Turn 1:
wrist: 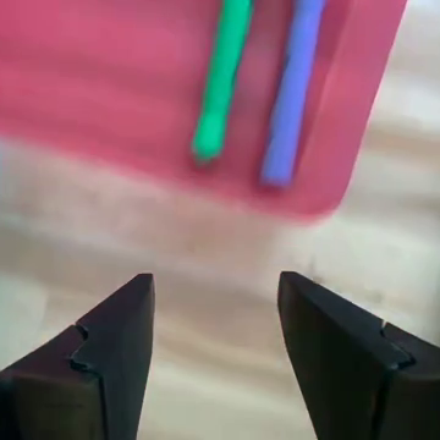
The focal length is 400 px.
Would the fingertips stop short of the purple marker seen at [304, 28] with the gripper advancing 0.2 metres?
No
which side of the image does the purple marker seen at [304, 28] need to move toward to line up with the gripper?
Left
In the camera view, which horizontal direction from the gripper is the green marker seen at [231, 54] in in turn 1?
Right
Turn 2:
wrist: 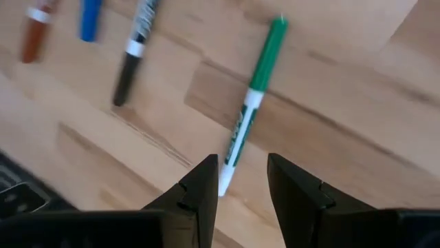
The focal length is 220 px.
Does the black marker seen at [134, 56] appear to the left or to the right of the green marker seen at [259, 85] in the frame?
Left
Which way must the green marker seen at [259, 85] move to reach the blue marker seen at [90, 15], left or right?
Left
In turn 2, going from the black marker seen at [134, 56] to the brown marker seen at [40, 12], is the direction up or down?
Up
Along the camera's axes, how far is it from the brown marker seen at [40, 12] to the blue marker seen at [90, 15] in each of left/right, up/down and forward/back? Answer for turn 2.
0.053 metres to the right, 0.010 metres down, 0.014 metres back
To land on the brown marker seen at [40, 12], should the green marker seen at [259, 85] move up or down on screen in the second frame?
Up
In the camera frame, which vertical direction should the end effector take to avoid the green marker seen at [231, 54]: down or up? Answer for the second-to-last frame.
Down
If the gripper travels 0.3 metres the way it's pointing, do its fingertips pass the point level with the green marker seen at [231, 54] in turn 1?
Yes
